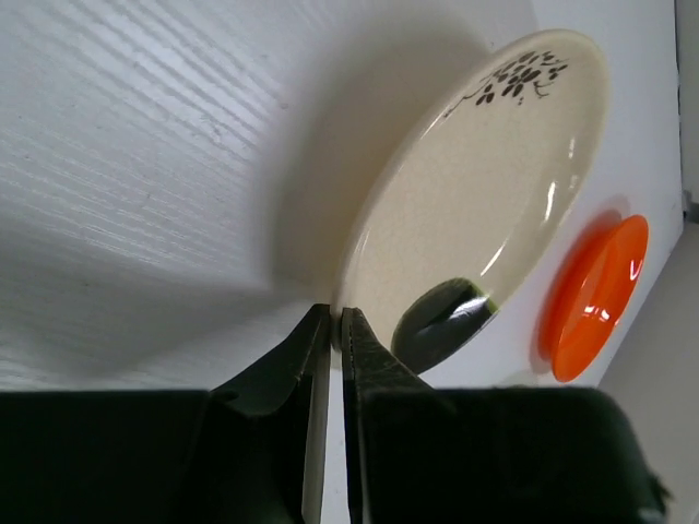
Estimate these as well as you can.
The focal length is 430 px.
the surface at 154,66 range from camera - 9.6 cm
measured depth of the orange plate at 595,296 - 37.0 cm
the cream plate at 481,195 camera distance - 18.3 cm
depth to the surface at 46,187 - 9.1 cm
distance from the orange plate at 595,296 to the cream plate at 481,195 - 25.0 cm
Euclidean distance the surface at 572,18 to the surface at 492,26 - 6.8 cm
